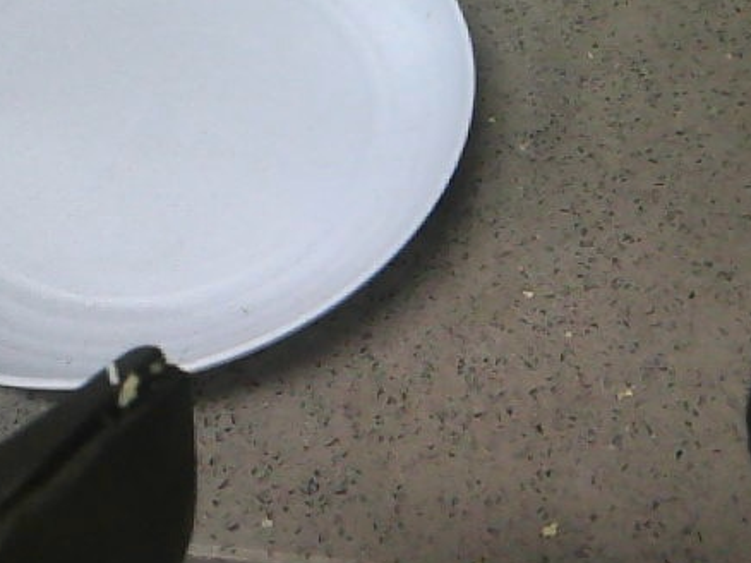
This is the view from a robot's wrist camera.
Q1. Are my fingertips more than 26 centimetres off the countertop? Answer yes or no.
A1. No

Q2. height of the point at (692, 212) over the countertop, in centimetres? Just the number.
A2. 0.0

